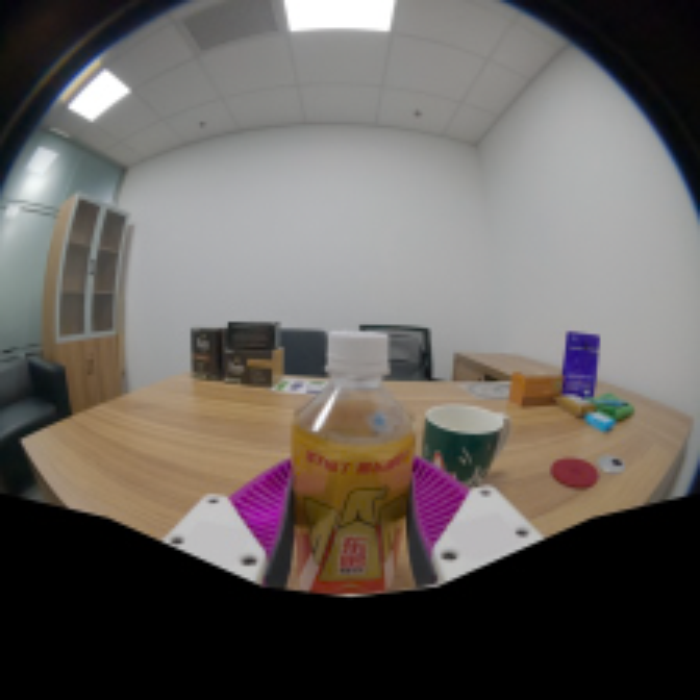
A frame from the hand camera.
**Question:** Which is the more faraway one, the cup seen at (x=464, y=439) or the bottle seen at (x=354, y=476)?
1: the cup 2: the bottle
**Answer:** 1

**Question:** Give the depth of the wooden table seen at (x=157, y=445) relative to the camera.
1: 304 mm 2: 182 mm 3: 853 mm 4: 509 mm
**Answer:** 1

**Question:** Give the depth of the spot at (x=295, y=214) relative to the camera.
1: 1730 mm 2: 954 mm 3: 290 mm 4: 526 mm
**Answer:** 1

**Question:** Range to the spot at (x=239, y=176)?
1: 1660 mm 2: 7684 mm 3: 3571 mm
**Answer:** 1

